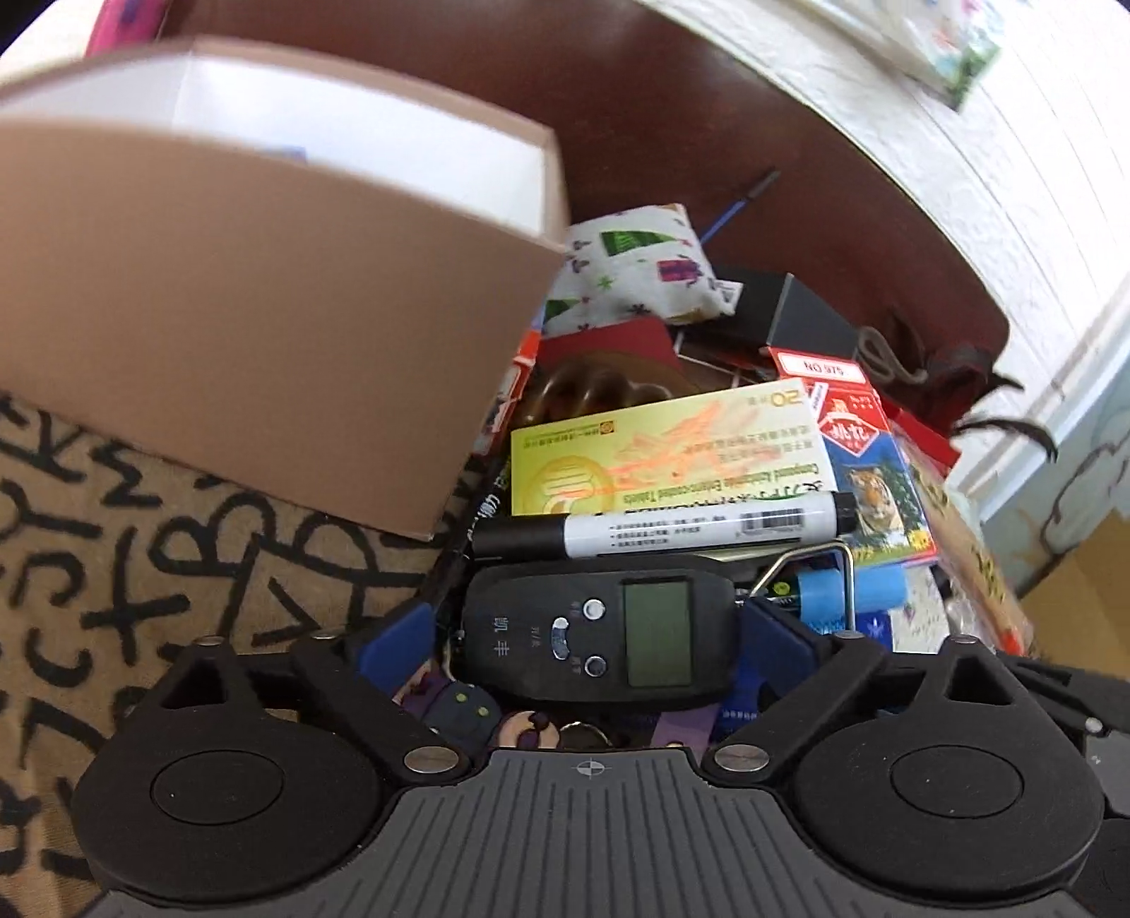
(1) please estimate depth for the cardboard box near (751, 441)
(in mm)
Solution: It's about 182 mm away.
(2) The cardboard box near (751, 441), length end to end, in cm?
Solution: Roughly 11.6 cm at its longest.
